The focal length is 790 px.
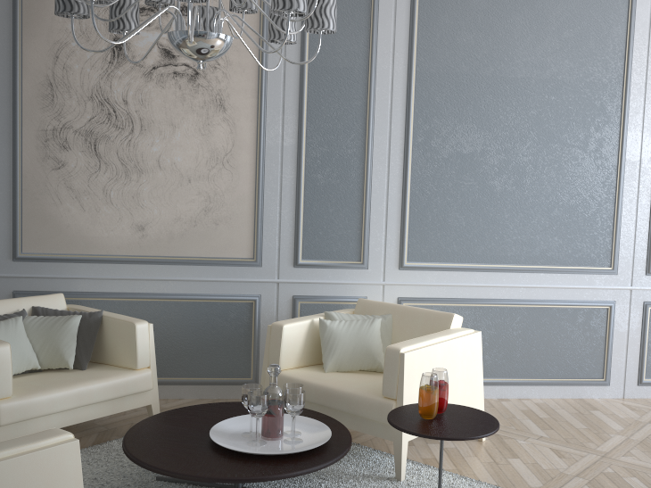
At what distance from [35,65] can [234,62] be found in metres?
1.02

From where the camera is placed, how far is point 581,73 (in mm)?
4396

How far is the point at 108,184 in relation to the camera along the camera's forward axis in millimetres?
4228

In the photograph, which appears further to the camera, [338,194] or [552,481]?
[338,194]

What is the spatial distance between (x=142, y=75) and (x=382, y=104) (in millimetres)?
1280

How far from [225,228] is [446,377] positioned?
1.78 metres

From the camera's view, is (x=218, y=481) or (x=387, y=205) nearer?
(x=218, y=481)

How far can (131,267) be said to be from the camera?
428 cm

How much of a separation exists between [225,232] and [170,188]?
1.21ft

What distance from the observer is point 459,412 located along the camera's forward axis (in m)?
2.99

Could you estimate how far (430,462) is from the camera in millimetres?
3521

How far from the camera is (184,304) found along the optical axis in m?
4.33

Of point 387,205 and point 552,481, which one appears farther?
point 387,205

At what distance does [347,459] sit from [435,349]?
0.62 meters

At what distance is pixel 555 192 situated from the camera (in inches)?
175

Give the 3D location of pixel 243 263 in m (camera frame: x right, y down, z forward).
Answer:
(-0.44, 0.11, 4.32)

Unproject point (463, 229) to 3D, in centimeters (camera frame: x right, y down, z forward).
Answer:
(78, -8, 442)

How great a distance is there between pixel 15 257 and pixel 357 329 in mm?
1844

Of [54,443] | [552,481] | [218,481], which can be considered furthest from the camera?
[552,481]

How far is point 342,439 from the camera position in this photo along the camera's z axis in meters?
3.09

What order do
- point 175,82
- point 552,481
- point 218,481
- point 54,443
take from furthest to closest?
1. point 175,82
2. point 552,481
3. point 218,481
4. point 54,443

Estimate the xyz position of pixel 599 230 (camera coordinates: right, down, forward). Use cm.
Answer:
(158, -8, 450)

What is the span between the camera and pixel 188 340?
14.3 ft
